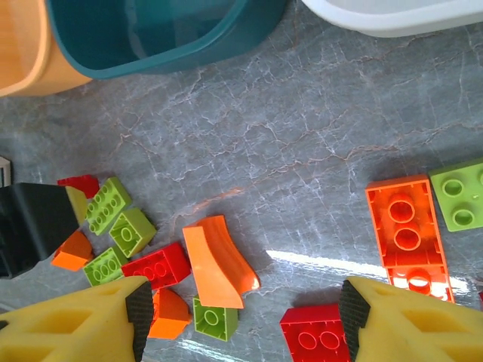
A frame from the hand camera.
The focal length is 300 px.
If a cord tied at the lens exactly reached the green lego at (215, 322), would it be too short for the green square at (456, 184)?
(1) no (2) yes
1
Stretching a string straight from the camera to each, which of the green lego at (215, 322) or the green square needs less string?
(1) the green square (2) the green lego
1
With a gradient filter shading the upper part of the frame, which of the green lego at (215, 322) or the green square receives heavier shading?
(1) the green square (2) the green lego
1
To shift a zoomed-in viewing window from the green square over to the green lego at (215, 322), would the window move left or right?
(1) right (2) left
2
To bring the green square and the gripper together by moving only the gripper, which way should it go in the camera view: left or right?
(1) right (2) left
1
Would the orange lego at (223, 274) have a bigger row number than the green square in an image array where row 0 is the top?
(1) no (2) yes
2
